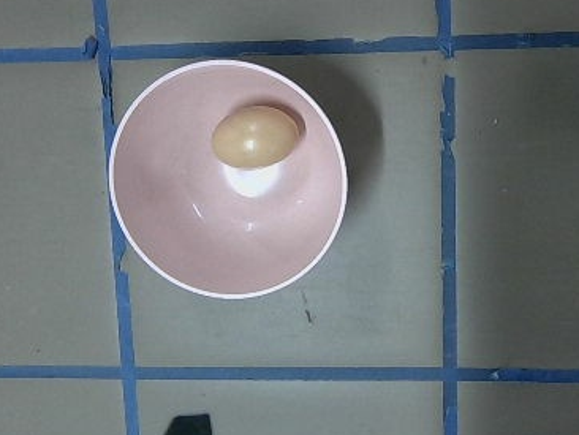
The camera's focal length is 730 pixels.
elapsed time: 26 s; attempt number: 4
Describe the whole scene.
A pink bowl with a white rim sits on a greyish surface and holds a brown, egg-shaped object. Blue lines cross the surface in a grid. A small part of something dark shows at the bottom edge of the photo.
How far does the brown egg at (255, 136) sit from point (0, 364)?
27.8 cm
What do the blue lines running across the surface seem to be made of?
They seem to be made of strips of adhesive tape.
Depth to the brown egg at (255, 136), please.
48.6 cm
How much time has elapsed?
26 seconds
Please report the distance between the lens and point (165, 185).
50.9 cm
hey which is further back, point (0, 364) or the pink bowl at (228, 245)
point (0, 364)
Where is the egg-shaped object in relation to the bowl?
The egg-shaped object is inside the bowl.
